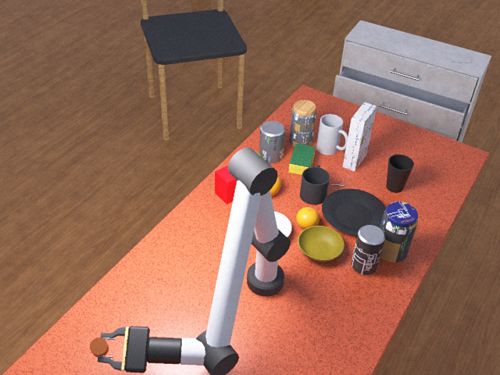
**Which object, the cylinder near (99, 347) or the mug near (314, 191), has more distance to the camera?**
mug

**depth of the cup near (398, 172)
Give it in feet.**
5.7

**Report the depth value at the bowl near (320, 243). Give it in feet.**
5.4

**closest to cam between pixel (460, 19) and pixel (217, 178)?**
pixel (217, 178)

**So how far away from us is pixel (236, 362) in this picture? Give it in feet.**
4.3

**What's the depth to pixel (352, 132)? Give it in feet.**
5.9

